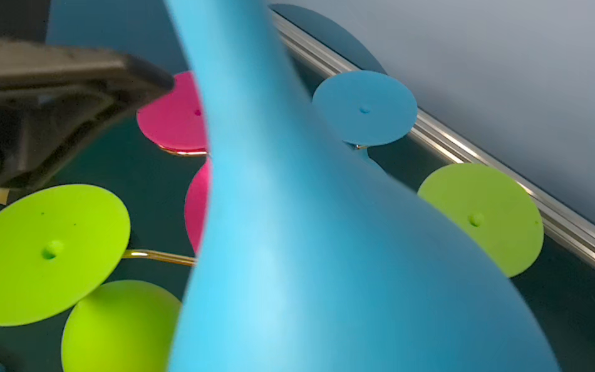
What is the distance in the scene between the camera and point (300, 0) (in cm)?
76.7

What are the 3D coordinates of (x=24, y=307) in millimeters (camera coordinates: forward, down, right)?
(218, 50, -119)

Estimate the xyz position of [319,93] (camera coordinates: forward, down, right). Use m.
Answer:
(0.313, -0.066, 0.019)

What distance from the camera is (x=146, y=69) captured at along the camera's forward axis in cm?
11.4

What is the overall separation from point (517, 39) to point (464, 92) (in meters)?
0.115

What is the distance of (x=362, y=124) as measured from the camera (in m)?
0.290

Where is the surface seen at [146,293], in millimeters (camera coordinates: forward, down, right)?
(310, 66, -97)

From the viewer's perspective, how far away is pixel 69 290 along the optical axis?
0.223 metres

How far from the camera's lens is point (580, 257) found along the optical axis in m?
0.499

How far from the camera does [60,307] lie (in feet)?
0.711

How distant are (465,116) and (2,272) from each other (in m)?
0.554

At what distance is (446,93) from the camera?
60.6cm

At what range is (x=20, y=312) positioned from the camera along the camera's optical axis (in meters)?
0.217

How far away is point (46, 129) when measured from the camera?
0.433 feet
